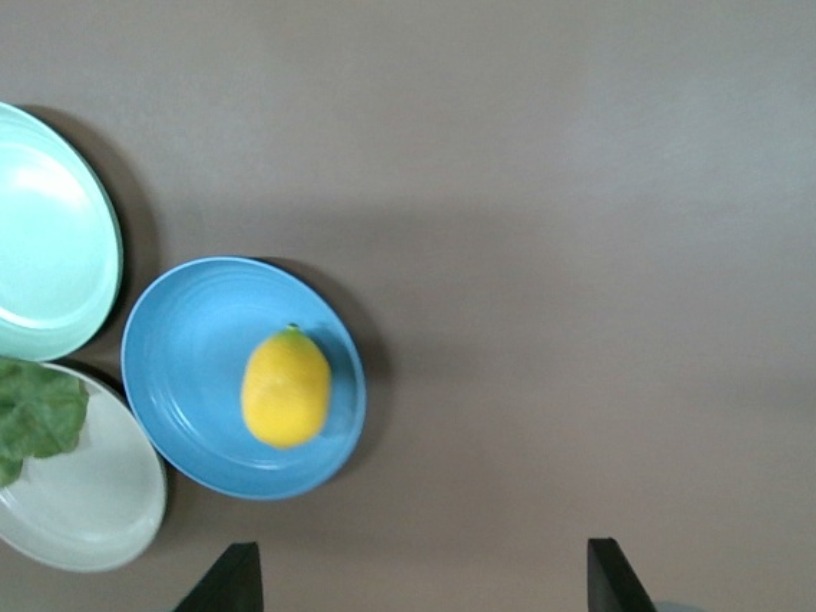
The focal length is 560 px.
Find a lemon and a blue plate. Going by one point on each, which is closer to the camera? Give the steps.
Lemon: at (288, 373), depth ≈ 38.9 cm
Blue plate: at (198, 321), depth ≈ 44.1 cm
Comparison: 38.9 < 44.1
Answer: lemon
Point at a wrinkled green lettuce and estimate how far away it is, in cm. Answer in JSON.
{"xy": [43, 400], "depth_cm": 47.7}
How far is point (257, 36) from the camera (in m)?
0.385
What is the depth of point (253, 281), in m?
0.424
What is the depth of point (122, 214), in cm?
43.5
